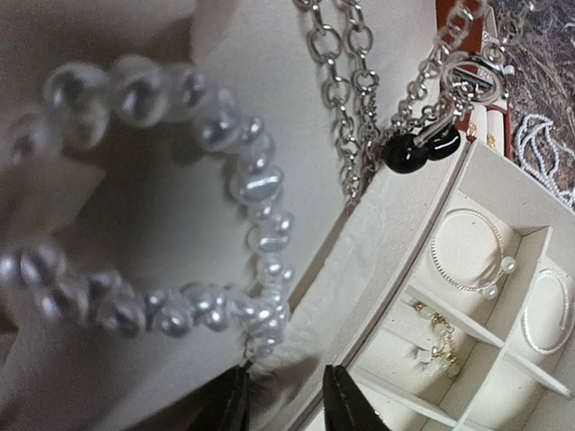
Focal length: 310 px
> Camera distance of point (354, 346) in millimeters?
128
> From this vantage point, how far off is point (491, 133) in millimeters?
184
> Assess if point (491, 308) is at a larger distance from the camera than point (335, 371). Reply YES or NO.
YES
